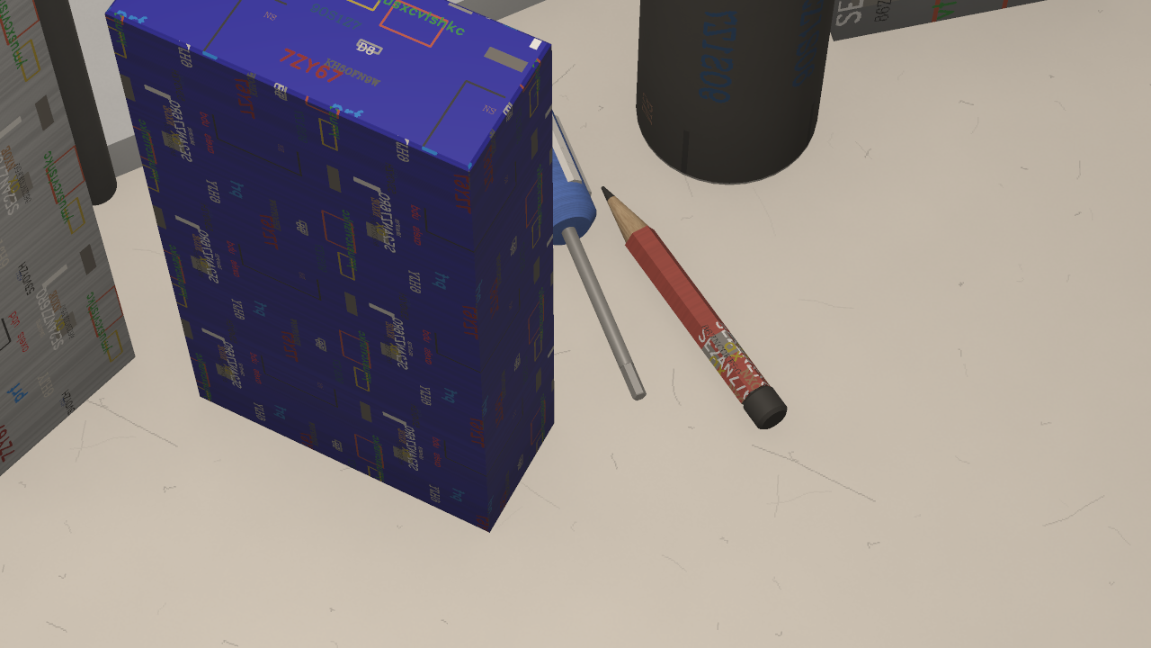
the pencil at pixel 699,318 to the box at pixel 358,227 dist: 0.155 meters
range to the box at pixel 358,227: 0.592 meters
sensor-to-pencil at pixel 699,318 distance: 0.720 meters
camera-to-surface at 673,59 distance: 0.708 meters
